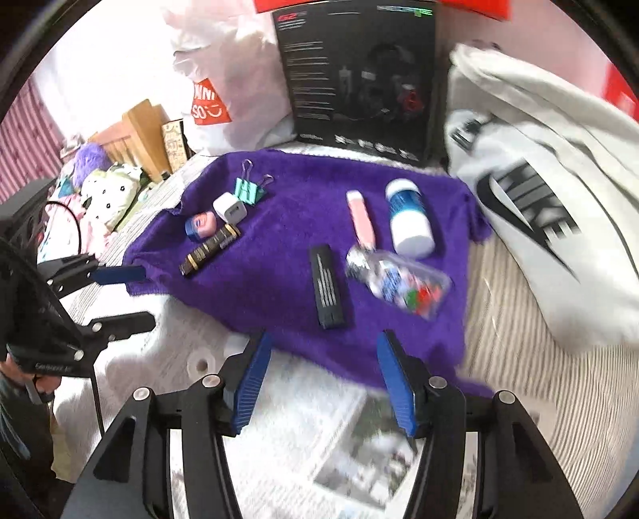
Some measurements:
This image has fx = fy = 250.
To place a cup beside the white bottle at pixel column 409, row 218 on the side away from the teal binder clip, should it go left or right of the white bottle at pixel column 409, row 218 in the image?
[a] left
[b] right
b
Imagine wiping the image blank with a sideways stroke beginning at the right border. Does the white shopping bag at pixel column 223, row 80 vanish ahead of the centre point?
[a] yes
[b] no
b
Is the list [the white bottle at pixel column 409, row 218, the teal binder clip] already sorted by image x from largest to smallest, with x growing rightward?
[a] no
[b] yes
b
